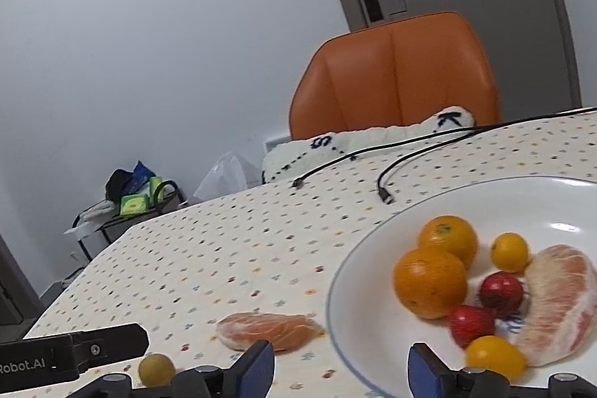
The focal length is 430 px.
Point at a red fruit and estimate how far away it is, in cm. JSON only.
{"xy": [470, 323], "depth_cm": 20.6}
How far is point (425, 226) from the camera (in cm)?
28.0
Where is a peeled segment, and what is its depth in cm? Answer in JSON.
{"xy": [562, 280], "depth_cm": 20.8}
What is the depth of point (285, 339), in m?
0.266
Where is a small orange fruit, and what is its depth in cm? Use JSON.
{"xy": [429, 277], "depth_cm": 22.6}
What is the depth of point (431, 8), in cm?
144.8
